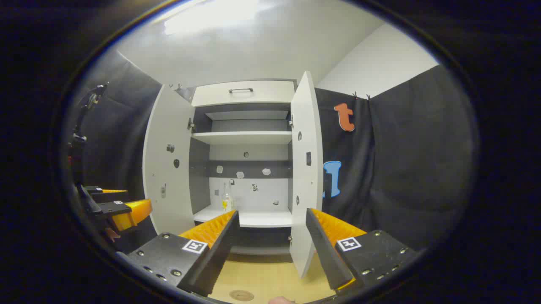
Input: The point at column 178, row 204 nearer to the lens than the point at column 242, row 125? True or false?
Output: true
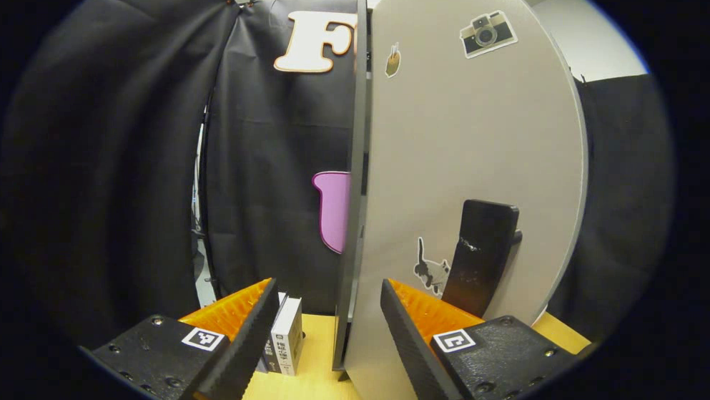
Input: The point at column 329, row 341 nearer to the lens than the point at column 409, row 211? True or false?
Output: false
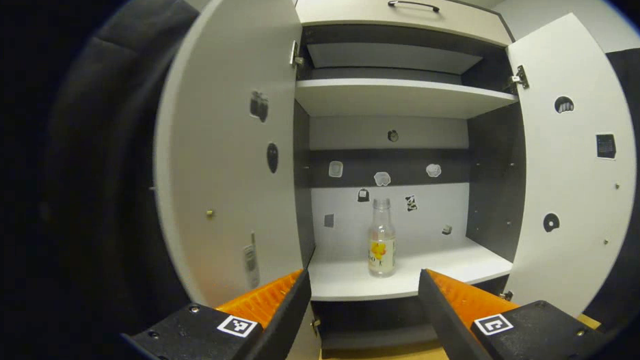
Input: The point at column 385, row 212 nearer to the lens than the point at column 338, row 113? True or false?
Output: true
